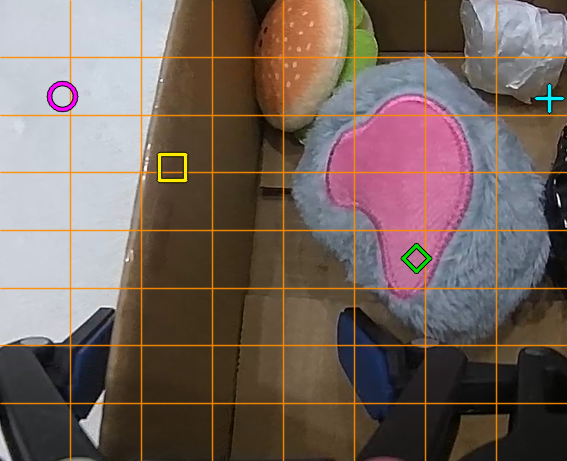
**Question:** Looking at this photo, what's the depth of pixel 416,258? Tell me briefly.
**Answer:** The camera sees pixel 416,258 at a depth of 13.5 centimetres.

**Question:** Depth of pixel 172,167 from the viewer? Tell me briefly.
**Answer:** Pixel 172,167 lies at roughly 13.5 centimetres from the camera.

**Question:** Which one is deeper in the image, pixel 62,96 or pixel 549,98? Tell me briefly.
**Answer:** Of pixel 549,98 and pixel 62,96, the one with the larger depth is pixel 62,96.

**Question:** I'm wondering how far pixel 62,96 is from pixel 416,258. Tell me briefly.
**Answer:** Pixel 62,96 lies at a distance from pixel 416,258 of about 22.8 centimetres.

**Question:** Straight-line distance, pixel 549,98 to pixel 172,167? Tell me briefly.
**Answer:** The estimated distance from pixel 172,167 to pixel 549,98 is 16.5 centimetres.

